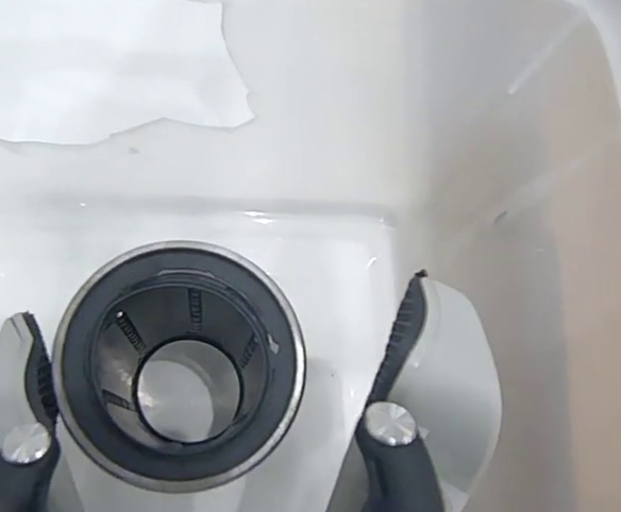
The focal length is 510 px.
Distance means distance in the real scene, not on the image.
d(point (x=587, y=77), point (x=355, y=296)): 4 in
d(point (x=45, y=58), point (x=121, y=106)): 1 in
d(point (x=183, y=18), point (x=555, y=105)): 3 in
